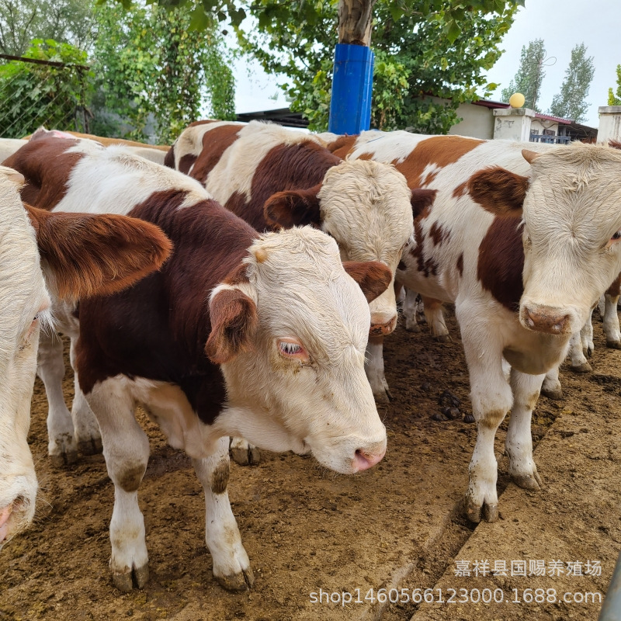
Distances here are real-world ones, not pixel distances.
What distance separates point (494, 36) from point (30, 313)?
1175 centimetres

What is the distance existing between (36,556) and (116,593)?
1.72 ft

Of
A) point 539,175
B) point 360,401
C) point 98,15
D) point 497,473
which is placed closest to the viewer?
point 360,401

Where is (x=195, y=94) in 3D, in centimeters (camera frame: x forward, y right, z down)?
(1255, -266, -498)

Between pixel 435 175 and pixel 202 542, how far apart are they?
3056 mm

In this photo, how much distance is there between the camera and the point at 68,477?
3.47 m

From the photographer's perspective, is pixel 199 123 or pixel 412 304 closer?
pixel 199 123

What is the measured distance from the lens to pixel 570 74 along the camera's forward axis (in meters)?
44.0

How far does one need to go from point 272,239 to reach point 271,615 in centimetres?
165

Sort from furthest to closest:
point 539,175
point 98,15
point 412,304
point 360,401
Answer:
1. point 98,15
2. point 412,304
3. point 539,175
4. point 360,401

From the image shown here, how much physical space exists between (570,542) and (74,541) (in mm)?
2647

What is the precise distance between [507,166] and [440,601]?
2579mm

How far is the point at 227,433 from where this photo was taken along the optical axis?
2.37 metres

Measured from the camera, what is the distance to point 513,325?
10.2 feet

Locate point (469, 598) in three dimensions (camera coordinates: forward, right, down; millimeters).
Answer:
(2520, 735, 1331)

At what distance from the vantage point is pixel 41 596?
2.47 m

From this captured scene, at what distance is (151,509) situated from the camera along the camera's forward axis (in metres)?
3.14

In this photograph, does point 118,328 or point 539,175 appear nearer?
point 118,328

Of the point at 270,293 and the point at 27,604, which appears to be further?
the point at 27,604

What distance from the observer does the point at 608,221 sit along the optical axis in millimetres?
2559

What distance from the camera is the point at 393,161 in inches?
190

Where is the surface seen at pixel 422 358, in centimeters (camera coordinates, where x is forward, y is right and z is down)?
(579, 119, 51)

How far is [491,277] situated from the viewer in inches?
123
